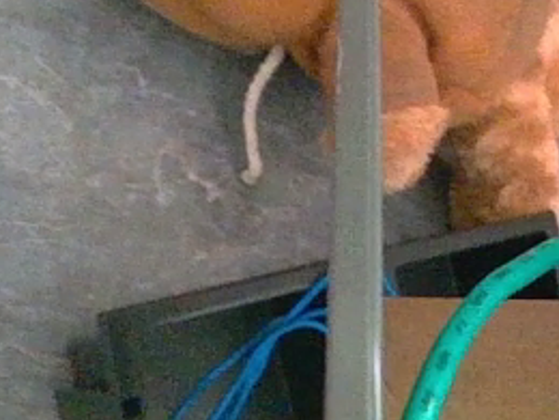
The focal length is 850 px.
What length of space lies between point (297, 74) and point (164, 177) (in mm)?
98

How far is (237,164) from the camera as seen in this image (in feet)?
1.400

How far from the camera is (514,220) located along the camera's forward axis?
40.9cm

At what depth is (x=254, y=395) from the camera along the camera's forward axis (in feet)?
1.337

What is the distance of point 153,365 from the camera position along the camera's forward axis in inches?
15.17

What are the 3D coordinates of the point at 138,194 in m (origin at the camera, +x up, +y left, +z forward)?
(0.007, 0.064, 0.399)

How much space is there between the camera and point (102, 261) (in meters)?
0.384

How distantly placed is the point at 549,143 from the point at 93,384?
0.256 metres

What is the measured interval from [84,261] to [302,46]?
0.135 m

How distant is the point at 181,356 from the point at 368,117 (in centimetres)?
33.2

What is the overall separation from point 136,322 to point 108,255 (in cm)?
8.7

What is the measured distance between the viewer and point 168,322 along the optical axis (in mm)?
312

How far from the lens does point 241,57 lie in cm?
43.9

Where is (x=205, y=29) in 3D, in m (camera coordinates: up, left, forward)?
(0.077, 0.031, 0.365)

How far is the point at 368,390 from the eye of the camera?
2.44 inches

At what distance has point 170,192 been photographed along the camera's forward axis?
40.7 centimetres

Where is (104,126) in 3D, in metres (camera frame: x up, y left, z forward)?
(0.038, 0.079, 0.396)

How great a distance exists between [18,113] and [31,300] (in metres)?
0.081
